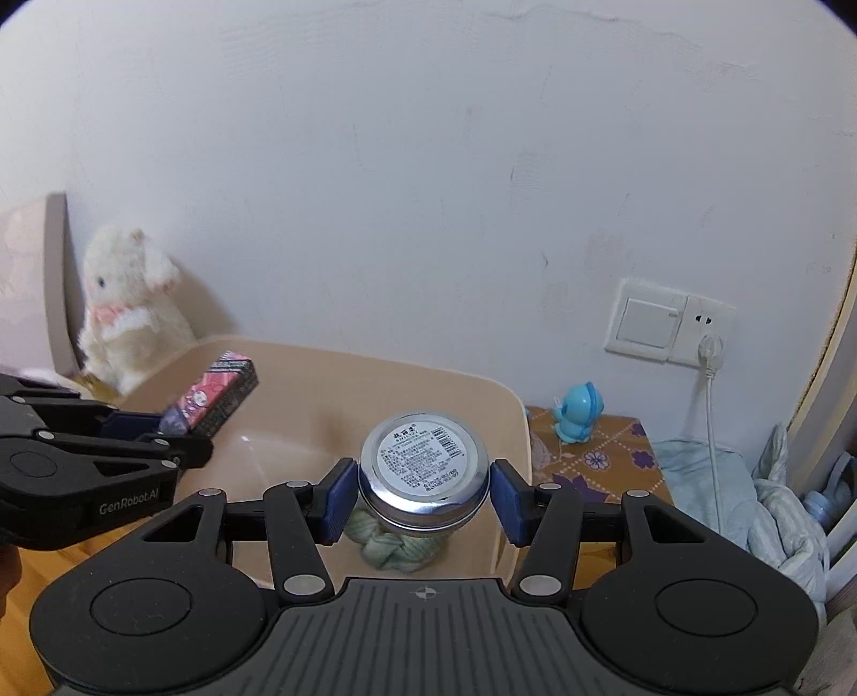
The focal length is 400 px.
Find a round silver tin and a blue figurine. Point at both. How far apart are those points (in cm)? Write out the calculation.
Round silver tin: at (423, 464), depth ~ 13.5 cm
Blue figurine: at (581, 405), depth ~ 40.1 cm
Difference in the image plane ~ 16.7 cm
Depth difference = 40.1 - 13.5 = 26.6 cm
Straight-line distance = sqrt(difference in the image plane**2 + depth difference**2) = sqrt(16.7**2 + 26.6**2) = 31.4 cm
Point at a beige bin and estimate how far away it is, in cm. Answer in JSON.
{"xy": [314, 407], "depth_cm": 35.7}
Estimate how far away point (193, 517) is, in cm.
7.9
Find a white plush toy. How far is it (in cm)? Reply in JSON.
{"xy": [135, 325], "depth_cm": 35.0}
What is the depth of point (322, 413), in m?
0.36
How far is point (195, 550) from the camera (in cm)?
6.1
